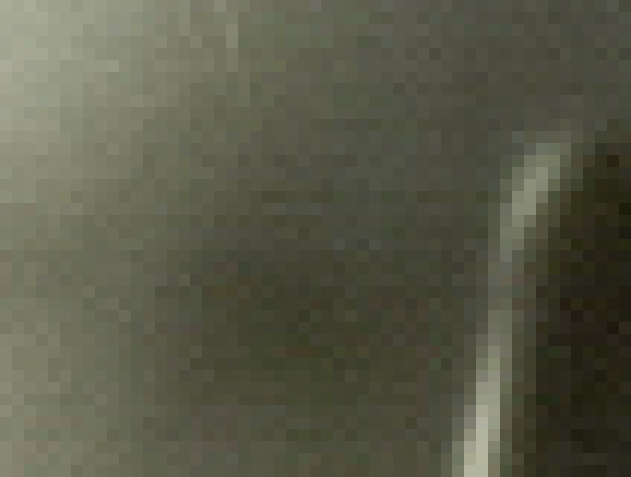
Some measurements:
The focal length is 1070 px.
Looking through the camera, the spot at pixel x=434, y=256 is about 0.272m away.
The distance from the camera to the spot at pixel x=351, y=17 comes out to 0.265m.
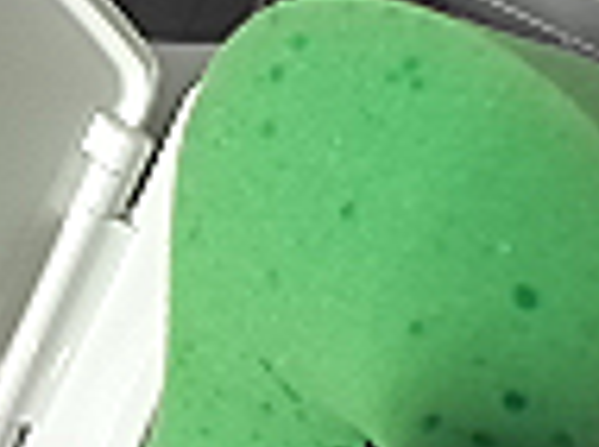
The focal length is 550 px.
Looking through the camera, the spot at pixel x=116, y=192 is about 0.262m away.
The distance from the camera to the spot at pixel x=91, y=141 comes out to 0.260m.
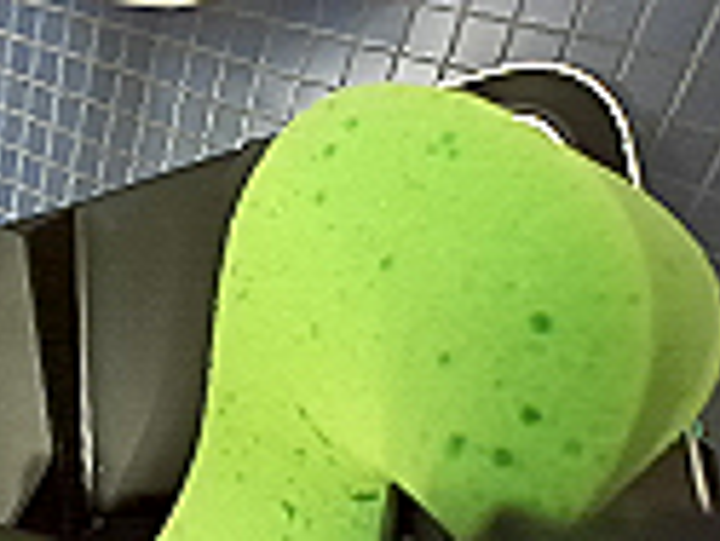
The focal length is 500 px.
Looking through the camera, the spot at pixel x=210, y=146 is about 0.649m away.
The distance from the camera to the spot at pixel x=8, y=486 comes out to 0.401m.
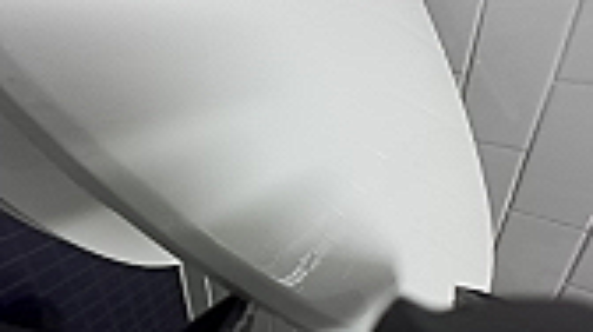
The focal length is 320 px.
Looking through the camera, the spot at pixel x=22, y=259 is about 0.584m away.
The distance from the camera to the spot at pixel x=555, y=118 comes out to 0.374m.
